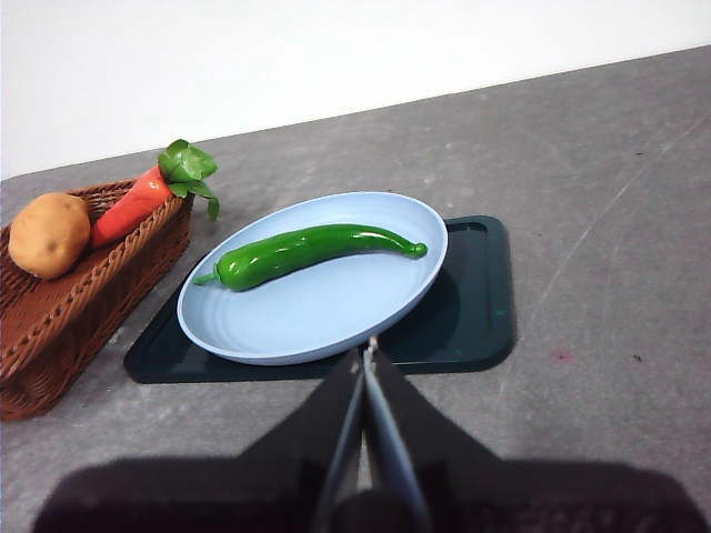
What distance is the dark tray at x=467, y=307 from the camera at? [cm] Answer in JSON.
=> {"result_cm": 32.4}
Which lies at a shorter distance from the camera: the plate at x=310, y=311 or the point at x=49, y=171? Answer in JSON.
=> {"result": "plate at x=310, y=311"}
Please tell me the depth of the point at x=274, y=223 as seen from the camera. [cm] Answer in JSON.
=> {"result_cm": 43.6}
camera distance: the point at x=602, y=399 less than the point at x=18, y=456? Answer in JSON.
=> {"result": true}
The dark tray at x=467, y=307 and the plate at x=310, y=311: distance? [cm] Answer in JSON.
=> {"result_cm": 10.9}
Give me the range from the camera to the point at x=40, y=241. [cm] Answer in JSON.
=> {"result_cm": 44.7}
